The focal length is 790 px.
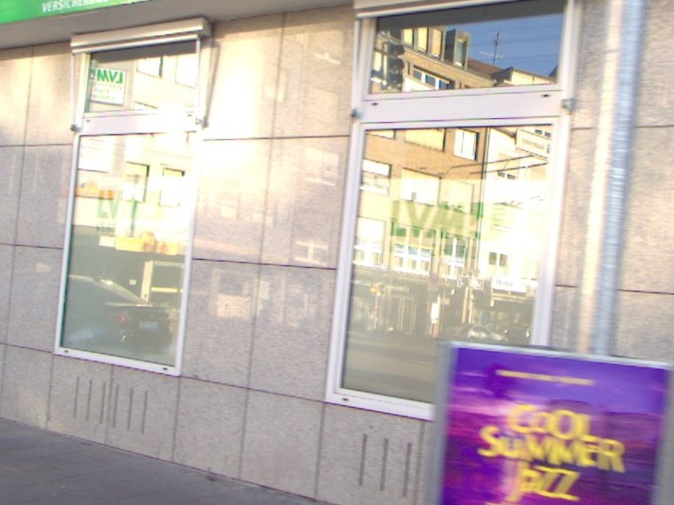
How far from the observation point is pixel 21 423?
22.6ft

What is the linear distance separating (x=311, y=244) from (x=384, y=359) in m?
0.91

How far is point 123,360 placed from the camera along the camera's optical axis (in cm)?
632

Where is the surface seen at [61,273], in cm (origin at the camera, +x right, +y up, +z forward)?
(-236, -18, 681)

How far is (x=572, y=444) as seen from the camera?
7.18 ft

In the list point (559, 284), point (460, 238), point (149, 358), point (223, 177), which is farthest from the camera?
point (149, 358)

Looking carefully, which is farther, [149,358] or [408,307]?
[149,358]

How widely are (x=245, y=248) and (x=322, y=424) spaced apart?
4.51ft

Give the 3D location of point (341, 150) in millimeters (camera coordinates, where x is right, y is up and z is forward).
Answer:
(29, 649, 5396)

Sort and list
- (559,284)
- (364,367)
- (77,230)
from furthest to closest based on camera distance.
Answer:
(77,230) > (364,367) > (559,284)

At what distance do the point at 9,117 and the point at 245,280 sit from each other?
3133 millimetres

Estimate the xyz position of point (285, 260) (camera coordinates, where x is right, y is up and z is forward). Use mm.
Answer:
(-359, -64, 5536)

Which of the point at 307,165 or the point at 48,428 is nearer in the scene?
the point at 307,165

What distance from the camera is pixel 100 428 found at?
634 centimetres

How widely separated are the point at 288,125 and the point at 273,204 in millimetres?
544

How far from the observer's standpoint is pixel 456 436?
4.73 m

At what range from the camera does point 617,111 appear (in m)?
2.37

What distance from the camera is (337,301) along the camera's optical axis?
5.26m

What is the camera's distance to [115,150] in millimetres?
7221

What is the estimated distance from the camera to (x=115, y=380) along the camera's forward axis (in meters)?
6.27

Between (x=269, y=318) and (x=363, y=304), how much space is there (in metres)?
0.68

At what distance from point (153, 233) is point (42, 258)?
132 centimetres

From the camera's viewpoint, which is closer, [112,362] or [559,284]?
[559,284]
